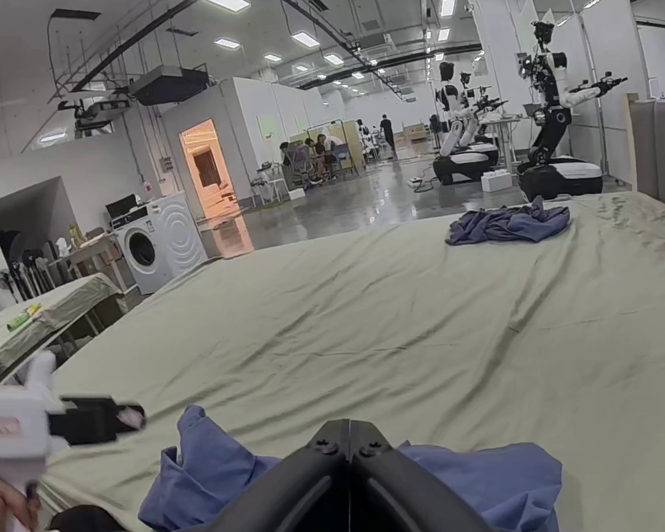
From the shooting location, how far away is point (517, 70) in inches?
180.71

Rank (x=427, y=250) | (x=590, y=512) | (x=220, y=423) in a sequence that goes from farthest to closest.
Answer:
(x=427, y=250), (x=220, y=423), (x=590, y=512)

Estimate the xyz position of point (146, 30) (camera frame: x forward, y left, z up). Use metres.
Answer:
(3.890, 2.937, 3.719)

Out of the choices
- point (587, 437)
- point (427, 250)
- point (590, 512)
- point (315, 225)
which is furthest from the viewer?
point (315, 225)

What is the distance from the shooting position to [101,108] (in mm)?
5713

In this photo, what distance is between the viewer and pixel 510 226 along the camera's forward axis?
79.0cm

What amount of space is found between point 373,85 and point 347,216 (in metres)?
4.806

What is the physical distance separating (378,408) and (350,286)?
1.338 ft

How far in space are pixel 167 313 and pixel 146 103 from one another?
7.408 metres

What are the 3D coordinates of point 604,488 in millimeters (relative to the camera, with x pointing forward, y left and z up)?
(192, -252, -204)

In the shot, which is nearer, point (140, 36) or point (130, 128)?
point (140, 36)

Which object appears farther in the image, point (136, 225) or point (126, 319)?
point (136, 225)

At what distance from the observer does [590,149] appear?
9.343 feet

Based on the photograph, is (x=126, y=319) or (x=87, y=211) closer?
(x=126, y=319)

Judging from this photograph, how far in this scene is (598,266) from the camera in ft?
1.777

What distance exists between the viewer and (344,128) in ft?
22.534

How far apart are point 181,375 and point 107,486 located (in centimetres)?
27.6

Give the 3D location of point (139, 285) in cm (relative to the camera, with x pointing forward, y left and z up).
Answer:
(301.7, 195.3, -16.6)

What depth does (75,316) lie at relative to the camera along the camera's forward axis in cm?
148.3

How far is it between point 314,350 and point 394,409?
0.212 meters

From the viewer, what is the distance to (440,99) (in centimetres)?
369.9

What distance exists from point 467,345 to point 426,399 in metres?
0.124

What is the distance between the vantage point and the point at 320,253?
111.5 cm
